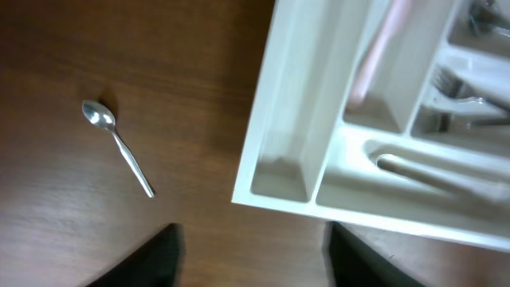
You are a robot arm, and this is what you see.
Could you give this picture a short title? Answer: Spoon Beside a Cutlery Tray
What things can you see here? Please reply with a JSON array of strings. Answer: ["small metal spoon", "white compartment tray", "utensils in the tray", "dark wooden surface", "blurry gripper fingers"]
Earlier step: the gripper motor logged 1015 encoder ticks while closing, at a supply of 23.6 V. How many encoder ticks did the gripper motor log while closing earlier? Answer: It logged 1015 encoder ticks while closing.
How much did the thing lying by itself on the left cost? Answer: Can't tell its price from a photo.
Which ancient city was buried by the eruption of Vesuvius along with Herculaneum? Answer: Pompeii
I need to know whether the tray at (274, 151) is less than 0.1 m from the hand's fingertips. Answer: No
